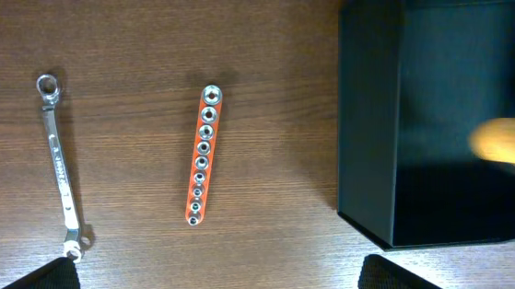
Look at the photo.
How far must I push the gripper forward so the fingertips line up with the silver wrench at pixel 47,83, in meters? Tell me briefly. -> Approximately 0.190 m.
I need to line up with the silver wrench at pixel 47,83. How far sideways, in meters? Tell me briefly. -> 0.149 m to the left to line up with the silver wrench at pixel 47,83.
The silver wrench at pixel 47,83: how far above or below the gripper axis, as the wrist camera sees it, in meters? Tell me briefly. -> Move 0.024 m up.
